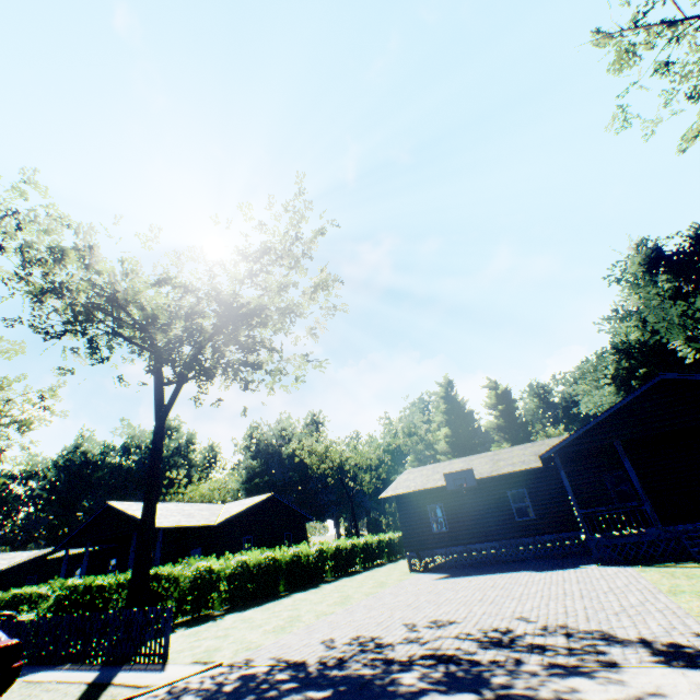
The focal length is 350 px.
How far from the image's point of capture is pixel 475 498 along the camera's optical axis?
21531mm

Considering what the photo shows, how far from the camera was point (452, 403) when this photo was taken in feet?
188

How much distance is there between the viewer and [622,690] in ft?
15.0

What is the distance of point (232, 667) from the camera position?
813cm

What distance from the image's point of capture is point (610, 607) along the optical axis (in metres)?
8.42

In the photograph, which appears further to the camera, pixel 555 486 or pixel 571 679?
pixel 555 486

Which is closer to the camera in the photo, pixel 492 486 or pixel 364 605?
pixel 364 605

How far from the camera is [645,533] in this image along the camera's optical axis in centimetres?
1384

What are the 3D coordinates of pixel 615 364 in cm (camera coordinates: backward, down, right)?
(-3048, 129, 2310)

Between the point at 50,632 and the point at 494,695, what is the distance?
1452cm

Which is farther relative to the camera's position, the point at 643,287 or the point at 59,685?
the point at 643,287

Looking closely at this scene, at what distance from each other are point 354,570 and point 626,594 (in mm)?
23110

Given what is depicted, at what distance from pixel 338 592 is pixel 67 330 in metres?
19.3

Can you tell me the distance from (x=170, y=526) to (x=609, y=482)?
31174 mm

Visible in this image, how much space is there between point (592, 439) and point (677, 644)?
37.2ft

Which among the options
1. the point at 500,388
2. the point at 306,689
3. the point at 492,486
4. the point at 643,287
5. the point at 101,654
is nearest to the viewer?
the point at 306,689

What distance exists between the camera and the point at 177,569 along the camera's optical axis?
17406mm

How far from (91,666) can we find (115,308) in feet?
60.0

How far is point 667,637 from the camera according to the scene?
6.20 metres

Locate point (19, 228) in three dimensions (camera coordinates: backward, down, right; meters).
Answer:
(-14.66, -5.11, -13.85)

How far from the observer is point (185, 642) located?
11.6 metres

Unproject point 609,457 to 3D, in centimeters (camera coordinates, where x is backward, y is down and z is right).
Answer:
(-1914, 589, 1421)

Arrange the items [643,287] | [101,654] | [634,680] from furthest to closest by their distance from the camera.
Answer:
1. [643,287]
2. [101,654]
3. [634,680]
